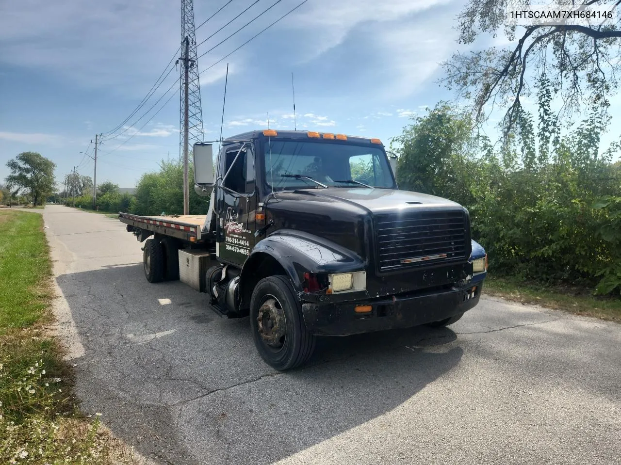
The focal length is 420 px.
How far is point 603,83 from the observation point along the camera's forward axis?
12.2m

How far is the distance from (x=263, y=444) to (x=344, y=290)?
4.26 feet

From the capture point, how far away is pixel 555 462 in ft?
8.57

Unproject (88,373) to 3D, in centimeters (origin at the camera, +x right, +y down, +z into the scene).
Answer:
(-214, 135, 407)

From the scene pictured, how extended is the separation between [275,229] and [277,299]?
0.83 m

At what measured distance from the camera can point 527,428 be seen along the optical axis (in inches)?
118

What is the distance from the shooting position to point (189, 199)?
24.4 meters

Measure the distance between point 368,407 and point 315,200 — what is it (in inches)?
76.0

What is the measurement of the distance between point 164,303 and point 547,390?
5343 millimetres

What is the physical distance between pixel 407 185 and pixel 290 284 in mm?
8210

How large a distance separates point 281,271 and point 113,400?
1813 millimetres

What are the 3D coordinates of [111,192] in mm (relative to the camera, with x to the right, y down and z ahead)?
(-37263, -7553, 79562)

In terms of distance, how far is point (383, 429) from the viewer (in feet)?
9.96

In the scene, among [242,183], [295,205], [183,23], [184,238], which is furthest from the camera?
[183,23]

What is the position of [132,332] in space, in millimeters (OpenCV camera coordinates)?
(-2220, 1250, 5281)

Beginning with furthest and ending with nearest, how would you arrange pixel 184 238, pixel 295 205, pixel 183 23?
1. pixel 183 23
2. pixel 184 238
3. pixel 295 205

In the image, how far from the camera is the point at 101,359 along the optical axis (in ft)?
14.5

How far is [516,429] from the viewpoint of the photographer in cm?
298

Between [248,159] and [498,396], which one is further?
[248,159]

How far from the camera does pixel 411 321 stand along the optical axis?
377 cm

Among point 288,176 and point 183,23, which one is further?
point 183,23

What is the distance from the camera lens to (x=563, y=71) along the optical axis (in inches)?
497
